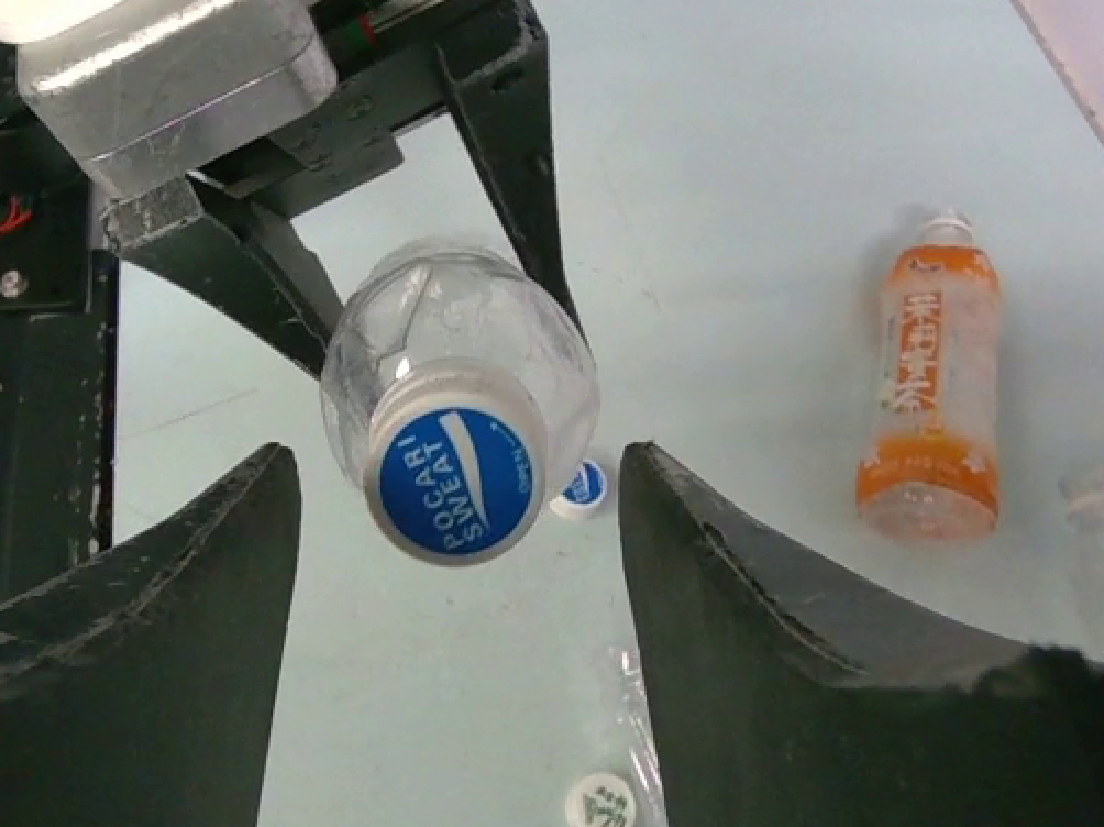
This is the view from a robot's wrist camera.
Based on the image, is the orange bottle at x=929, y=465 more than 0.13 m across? no
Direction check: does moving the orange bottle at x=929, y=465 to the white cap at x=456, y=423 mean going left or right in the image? left
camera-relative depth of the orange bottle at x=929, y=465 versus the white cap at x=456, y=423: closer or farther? farther
